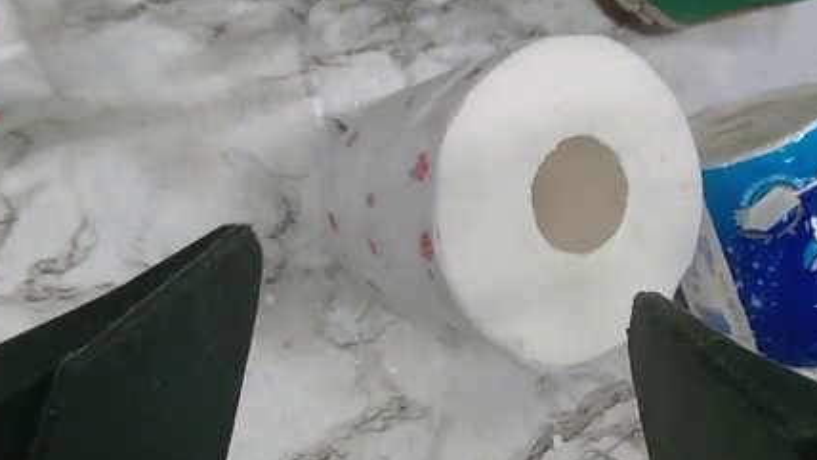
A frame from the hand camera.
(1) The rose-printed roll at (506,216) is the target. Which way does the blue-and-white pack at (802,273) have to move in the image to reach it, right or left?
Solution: left
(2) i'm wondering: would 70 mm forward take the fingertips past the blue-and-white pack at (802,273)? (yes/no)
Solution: no
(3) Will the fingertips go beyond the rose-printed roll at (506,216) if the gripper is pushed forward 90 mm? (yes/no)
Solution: yes
